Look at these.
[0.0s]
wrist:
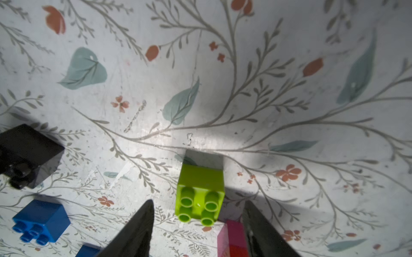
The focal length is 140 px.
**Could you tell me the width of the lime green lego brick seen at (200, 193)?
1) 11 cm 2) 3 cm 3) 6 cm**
2) 3 cm

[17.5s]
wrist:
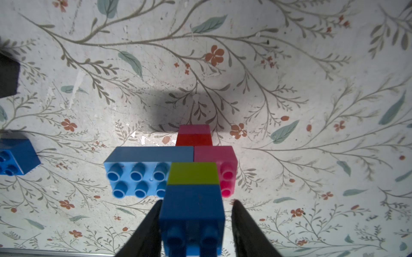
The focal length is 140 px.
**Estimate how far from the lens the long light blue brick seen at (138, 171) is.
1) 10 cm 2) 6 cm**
1) 10 cm

